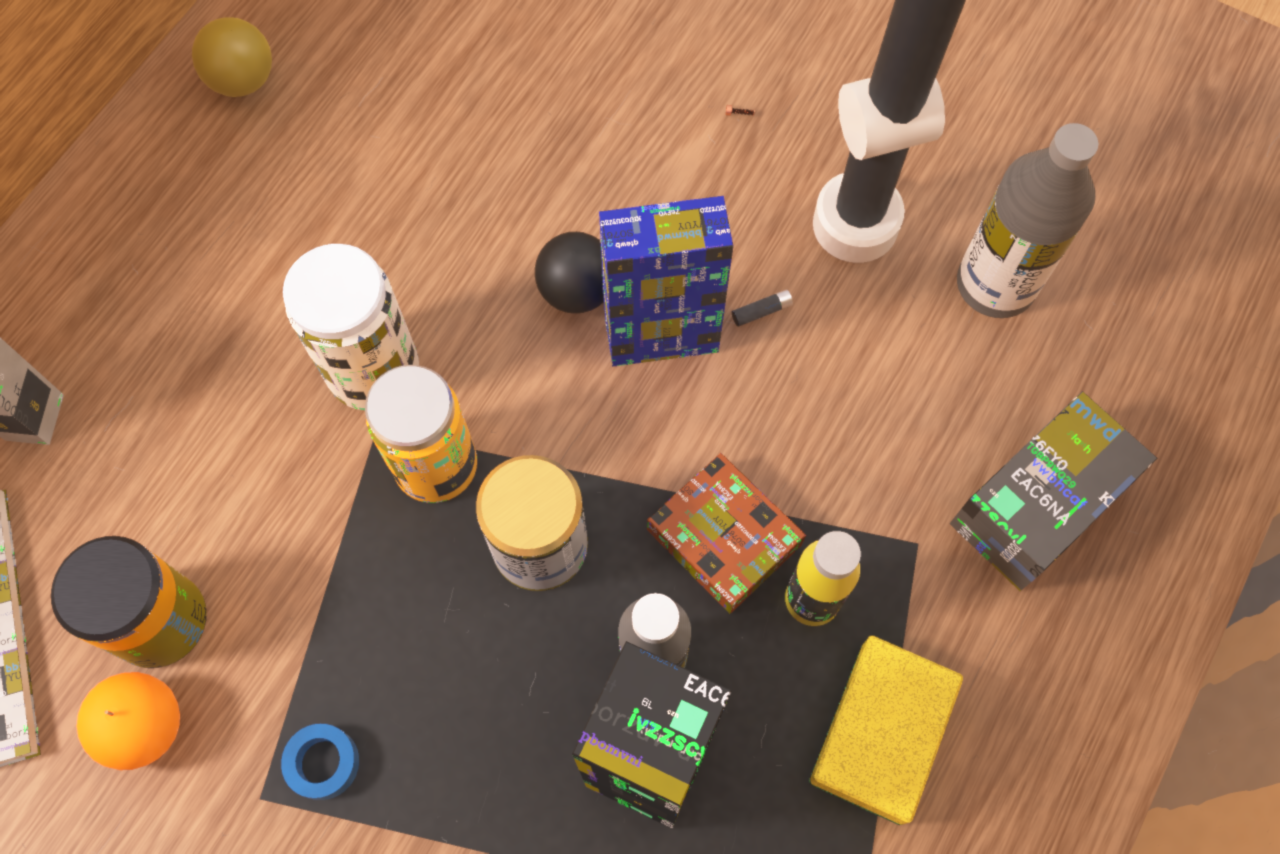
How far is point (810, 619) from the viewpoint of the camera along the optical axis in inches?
37.58

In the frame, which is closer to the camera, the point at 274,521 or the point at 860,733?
the point at 860,733

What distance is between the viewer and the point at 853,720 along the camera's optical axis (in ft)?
3.002

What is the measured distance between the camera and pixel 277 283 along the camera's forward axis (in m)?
1.078

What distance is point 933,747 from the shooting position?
90.8 centimetres

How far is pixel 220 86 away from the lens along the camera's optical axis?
1105 mm

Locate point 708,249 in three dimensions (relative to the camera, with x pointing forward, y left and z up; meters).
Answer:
(0.886, -0.047, 0.123)

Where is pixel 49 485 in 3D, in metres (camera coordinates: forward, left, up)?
(1.015, 0.468, -0.046)

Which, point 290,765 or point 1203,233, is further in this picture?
point 1203,233

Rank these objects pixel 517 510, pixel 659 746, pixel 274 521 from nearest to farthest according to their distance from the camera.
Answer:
1. pixel 659 746
2. pixel 517 510
3. pixel 274 521

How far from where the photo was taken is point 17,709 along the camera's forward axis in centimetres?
93.5

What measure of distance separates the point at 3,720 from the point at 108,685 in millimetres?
99

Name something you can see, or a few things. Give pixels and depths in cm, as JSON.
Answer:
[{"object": "jar", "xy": [347, 319], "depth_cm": 90.2}, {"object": "box", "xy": [725, 532], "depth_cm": 96.8}]

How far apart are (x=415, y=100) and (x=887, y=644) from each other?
626mm

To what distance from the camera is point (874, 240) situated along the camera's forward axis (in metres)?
1.054

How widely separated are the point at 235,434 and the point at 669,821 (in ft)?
1.518

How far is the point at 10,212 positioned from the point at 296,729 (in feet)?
1.711

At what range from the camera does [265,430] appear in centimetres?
103.1
